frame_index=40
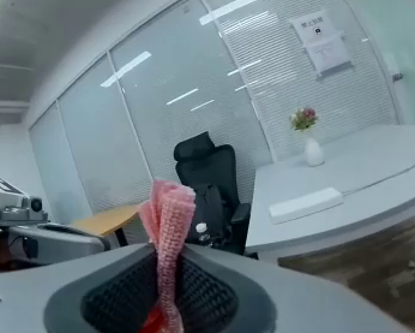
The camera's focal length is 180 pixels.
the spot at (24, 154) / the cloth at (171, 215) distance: 3.72 m
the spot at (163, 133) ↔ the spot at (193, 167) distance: 0.44 m
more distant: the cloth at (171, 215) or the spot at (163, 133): The spot at (163, 133)
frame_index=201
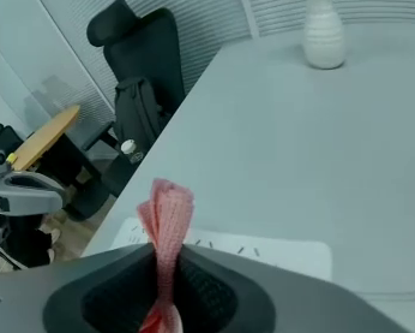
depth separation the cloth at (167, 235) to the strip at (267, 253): 0.06 m
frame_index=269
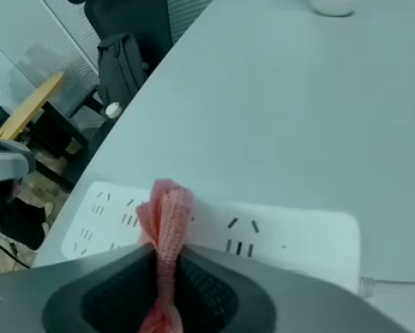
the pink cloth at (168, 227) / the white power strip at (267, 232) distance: 0.06 m
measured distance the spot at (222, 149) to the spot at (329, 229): 0.11 m
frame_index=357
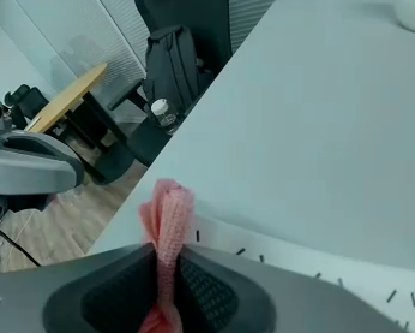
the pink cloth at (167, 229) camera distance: 0.09 m
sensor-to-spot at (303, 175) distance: 0.15 m
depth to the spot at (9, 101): 1.49 m
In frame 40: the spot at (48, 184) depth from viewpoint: 2.27 m
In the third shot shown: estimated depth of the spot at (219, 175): 0.17 m
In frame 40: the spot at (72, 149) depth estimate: 1.96 m
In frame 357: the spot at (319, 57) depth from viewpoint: 0.23 m
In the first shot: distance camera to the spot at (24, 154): 2.15 m
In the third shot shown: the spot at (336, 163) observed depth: 0.14 m
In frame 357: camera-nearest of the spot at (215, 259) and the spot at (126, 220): The spot at (215, 259)
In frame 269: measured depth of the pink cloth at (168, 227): 0.09 m
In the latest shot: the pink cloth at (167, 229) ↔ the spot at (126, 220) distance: 0.11 m
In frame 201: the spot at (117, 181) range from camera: 0.86 m
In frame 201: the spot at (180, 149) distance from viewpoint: 0.33 m
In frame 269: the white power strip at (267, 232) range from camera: 0.11 m
